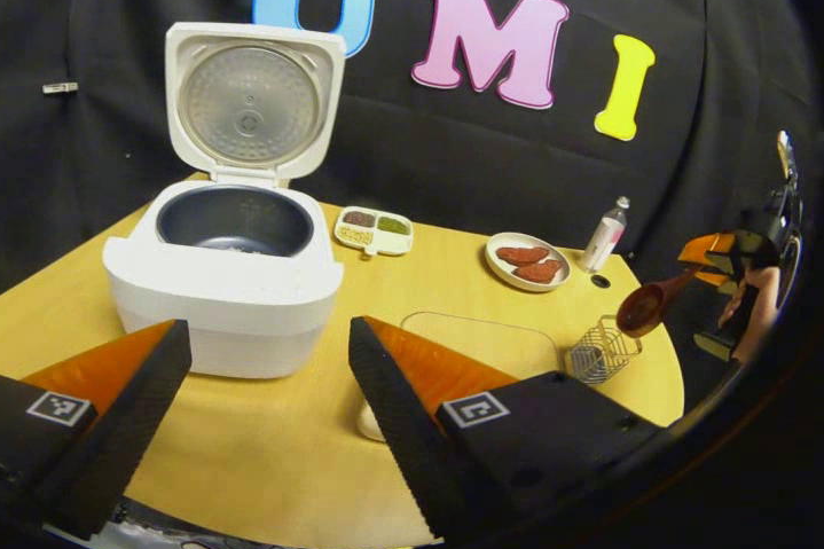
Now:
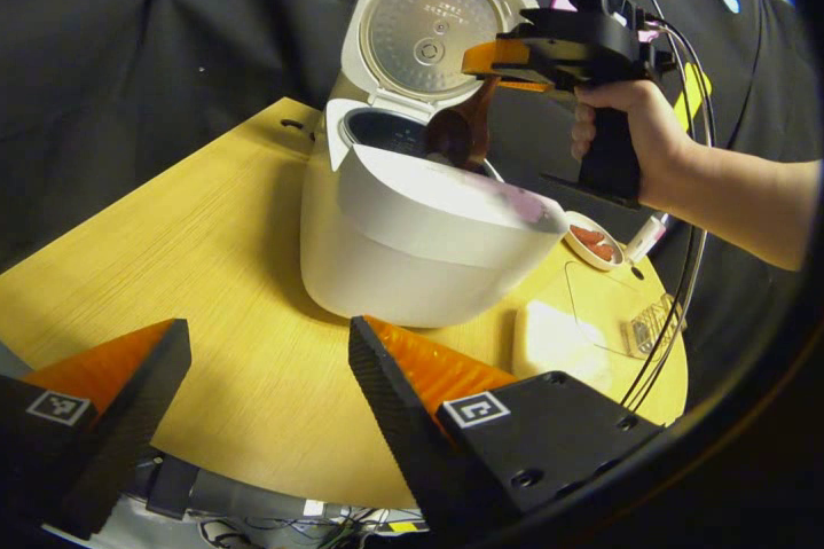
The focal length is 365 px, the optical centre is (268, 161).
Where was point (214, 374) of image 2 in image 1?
hidden
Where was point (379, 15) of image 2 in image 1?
[191, 98]
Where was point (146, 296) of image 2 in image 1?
[27, 347]
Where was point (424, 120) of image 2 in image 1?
[271, 186]
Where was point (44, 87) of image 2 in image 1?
out of view
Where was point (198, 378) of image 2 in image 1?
hidden
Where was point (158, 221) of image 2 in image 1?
[48, 296]
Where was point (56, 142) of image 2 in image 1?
[16, 231]
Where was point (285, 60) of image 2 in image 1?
hidden
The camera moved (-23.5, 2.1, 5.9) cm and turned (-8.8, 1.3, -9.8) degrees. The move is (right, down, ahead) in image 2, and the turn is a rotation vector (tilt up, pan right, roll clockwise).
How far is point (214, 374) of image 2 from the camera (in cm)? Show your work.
Match in image 1: hidden, so can't triangulate
Depth ≈ 23.9 cm
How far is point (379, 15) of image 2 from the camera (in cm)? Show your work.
Match in image 1: (191, 98)
Lens distortion: too large to triangulate
Depth ≈ 41.8 cm
